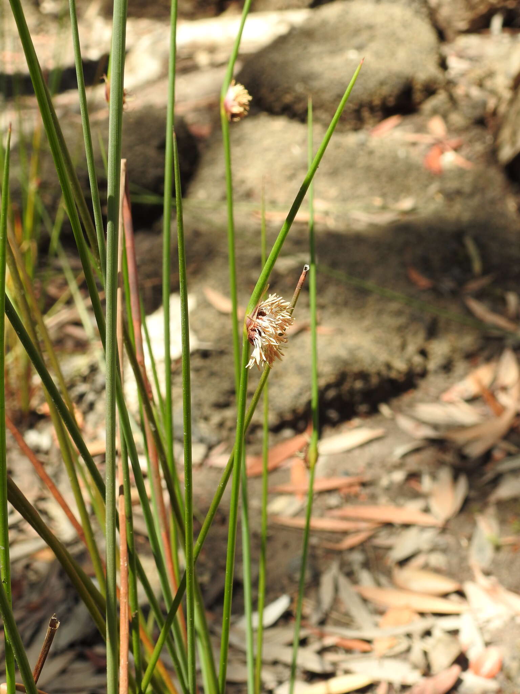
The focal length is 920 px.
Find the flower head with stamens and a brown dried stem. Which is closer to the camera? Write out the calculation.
Flower head with stamens: at (268, 330), depth ~ 25.0 cm
Brown dried stem: at (44, 478), depth ~ 34.2 cm
Comparison: 25.0 < 34.2
Closer: flower head with stamens
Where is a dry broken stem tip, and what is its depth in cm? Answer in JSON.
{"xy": [46, 647], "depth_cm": 27.5}
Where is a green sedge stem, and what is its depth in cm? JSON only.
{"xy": [300, 198], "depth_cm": 24.9}
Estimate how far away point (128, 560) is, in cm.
31.6
